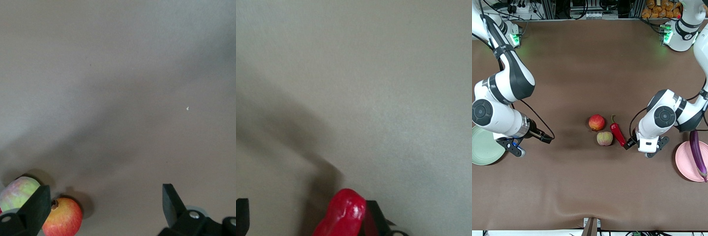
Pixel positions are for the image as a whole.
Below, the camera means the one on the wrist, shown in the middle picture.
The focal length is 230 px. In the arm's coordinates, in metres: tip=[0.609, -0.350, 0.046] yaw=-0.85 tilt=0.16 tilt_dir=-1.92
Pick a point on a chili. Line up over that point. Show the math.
Chili: pixel (333, 233)
Spot straight below the gripper: (306, 183)
Offset right in the picture ≈ 0.021 m
Offset up in the picture ≈ -0.026 m
Picture right, in the arm's axes = (cos(yaw), sin(yaw)) = (cos(-0.85), sin(-0.85)) = (0.660, -0.751)
Picture up, in the arm's axes = (-sin(yaw), cos(yaw)) = (0.751, 0.660)
Move = offset right * picture right + offset up * picture up = 0.021 * (0.660, -0.751) + (-0.026) * (0.751, 0.660) = (-0.006, -0.033) m
New position = tip + move = (0.609, -0.350) + (-0.006, -0.033) = (0.603, -0.383) m
Length of the move = sqrt((-0.006)^2 + (-0.033)^2) = 0.034 m
Lined up before moving (within 0.02 m)? 0.034 >= 0.02, so no
